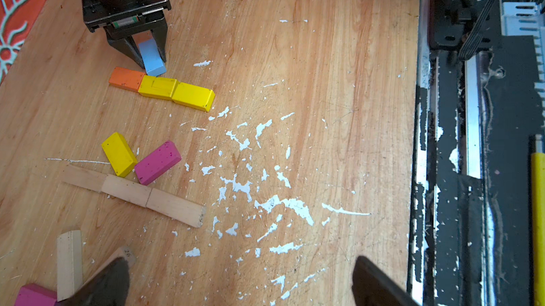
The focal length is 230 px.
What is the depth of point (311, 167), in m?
0.277
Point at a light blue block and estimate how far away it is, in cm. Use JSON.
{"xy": [154, 66], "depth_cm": 35.4}
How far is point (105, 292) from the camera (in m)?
0.078
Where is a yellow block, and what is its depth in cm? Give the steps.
Pixel: (123, 160)
Edge pixels: (109, 161), (130, 148)
Span in pixels = √((130 - 109)² + (161 - 148)²) = 25 px
Actual span ≈ 3.5 cm
Depth = focal length · actual span / span in pixels = 230 · 3.5 / 25 = 32.2 cm
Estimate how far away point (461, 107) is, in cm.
26.4
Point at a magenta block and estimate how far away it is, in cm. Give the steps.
Pixel: (163, 158)
Edge pixels: (138, 177), (176, 148)
Span in pixels = √((176 - 138)² + (177 - 148)²) = 48 px
Actual span ≈ 6.4 cm
Depth = focal length · actual span / span in pixels = 230 · 6.4 / 48 = 30.7 cm
